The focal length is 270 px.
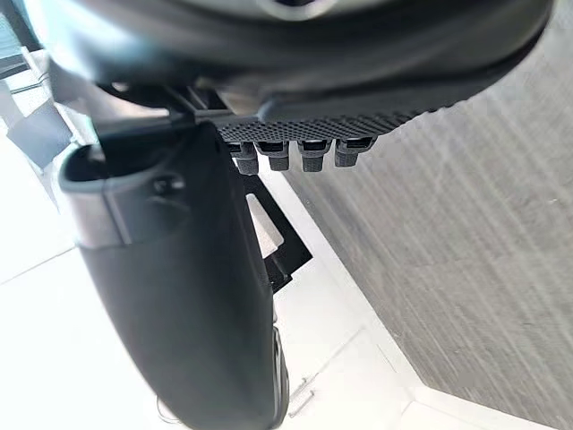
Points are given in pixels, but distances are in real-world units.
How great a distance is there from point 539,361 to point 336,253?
0.800m

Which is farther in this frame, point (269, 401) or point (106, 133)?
point (269, 401)

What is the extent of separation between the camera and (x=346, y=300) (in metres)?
1.247

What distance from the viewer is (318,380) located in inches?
43.41

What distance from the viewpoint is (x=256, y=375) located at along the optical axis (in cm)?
6.9

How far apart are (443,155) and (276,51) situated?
2.654ft

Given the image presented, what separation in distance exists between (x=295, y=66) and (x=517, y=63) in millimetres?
46

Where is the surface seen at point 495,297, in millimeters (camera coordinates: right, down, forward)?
(611, 232, 809)

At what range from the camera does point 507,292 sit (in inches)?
30.37

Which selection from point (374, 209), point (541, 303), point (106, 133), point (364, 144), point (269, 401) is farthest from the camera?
point (374, 209)

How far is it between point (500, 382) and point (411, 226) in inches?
25.31

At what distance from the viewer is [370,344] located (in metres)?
1.214

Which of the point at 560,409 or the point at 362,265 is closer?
the point at 560,409

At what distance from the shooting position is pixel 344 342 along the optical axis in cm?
118.3

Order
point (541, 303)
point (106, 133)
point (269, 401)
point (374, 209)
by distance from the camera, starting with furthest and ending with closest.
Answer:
point (374, 209)
point (541, 303)
point (269, 401)
point (106, 133)

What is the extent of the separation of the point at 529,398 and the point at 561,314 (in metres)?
0.418

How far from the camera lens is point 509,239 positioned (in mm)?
695

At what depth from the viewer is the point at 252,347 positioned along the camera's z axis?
6.7 cm

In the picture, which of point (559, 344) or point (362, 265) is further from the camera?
point (362, 265)

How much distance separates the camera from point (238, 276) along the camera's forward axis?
62mm

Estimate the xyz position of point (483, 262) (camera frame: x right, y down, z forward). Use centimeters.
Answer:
(55.8, 12.1, 78.5)

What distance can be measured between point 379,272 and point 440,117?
0.726m

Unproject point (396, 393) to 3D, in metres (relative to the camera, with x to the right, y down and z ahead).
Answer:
(0.455, 0.752, 1.178)
